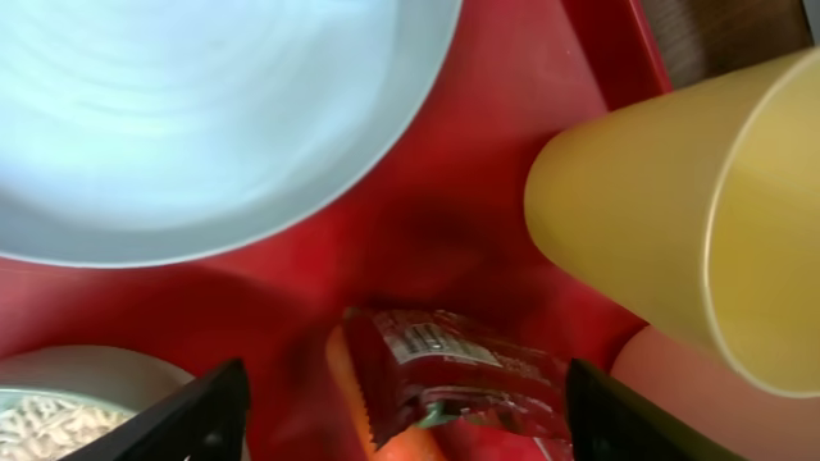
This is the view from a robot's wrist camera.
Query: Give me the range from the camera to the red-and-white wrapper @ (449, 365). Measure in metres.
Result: 0.10 m
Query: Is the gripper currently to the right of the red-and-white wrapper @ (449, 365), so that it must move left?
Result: nope
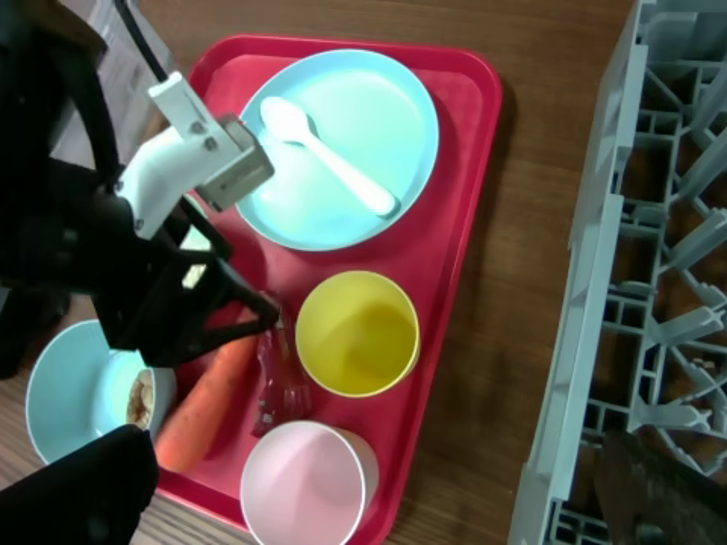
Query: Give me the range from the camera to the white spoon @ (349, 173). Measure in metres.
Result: 0.41 m
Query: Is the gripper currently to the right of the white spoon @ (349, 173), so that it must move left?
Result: yep
